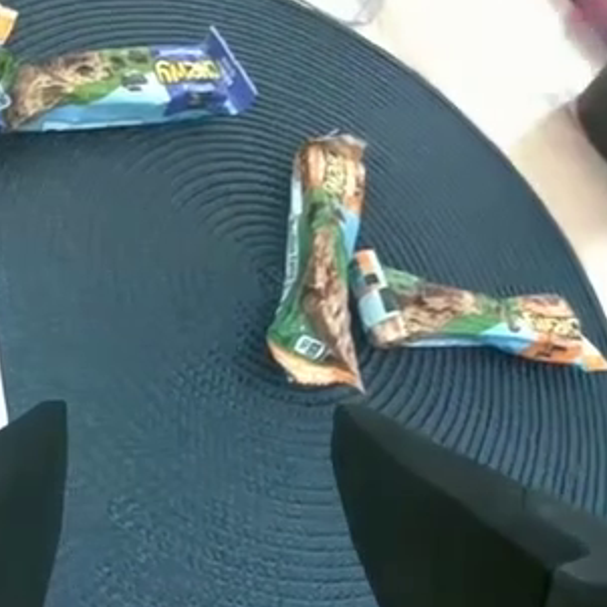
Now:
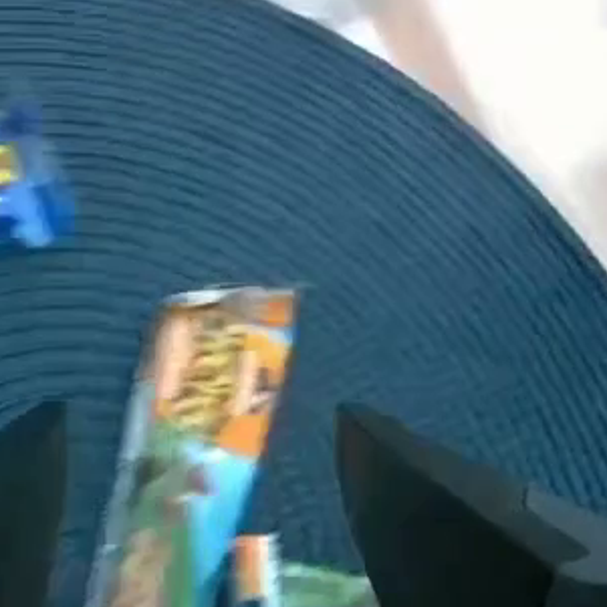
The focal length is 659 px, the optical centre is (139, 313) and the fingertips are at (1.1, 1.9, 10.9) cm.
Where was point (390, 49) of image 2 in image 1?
[381, 41]
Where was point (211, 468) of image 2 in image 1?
[343, 211]
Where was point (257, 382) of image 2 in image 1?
[355, 181]
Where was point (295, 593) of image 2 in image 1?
[391, 276]
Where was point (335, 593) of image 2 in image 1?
[410, 277]
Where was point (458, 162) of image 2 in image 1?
[427, 102]
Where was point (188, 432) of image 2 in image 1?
[332, 194]
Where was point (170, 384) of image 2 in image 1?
[317, 176]
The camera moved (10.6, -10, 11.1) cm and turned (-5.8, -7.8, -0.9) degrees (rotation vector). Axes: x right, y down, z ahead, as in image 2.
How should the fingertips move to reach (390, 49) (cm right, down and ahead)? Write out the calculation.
In image 1: (381, 41)
Lens distortion: small
Corrected for the turn = (381, 41) rotated by (5.8, 7.8, 0.9) degrees = (510, -57)
Disparity in x = 510 - 390 = 120 px
Pixels from centre = 510 - 139 = 371 px
Depth = (focal length * move right - pixels from centre * move ahead) / disparity = (659 * 10.6 - 371 * 11.1) / 120 = (6985.4 - 4118.1) / 120 = 2867.3 / 120 = 23.9 cm
Right of the camera ~ 9.2 cm
Down from the camera ~ -9.7 cm
From the fingertips = (right, down, depth) - fingertips = (9.2, -9.7, 23.9) - (1.1, 1.9, 10.9) = (8.1, -11.6, 13.0) cm
Would closing now pinch that exact spot? no
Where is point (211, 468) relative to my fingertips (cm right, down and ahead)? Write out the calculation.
In image 1: (343, 211)
Lens distortion: small
Corrected for the turn = (343, 211) rotated by (5.8, 7.8, 0.9) degrees = (454, 138)
Disparity in y = 138 - 468 = -330 px
Pixels from centre = 138 - 313 = -175 px
Depth = (focal length * move down - pixels from centre * move ahead) / disparity = (659 * (-10) - (-175) * 11.1) / (-330) = (-6590 - (-1942.5)) / (-330) = -4647.5 / (-330) = 14.1 cm
Right of the camera = (x - centre x) * depth / focal length = (211 - 139) * 14.1 / 659 = 1.5 cm
Down from the camera = (y - centre y) * depth / focal length = (468 - 313) * 14.1 / 659 = 3.3 cm
From the fingertips = (right, down, depth) - fingertips = (1.5, 3.3, 14.1) - (1.1, 1.9, 10.9) = (0.4, 1.4, 3.2) cm
Would closing now pinch that exact spot? no
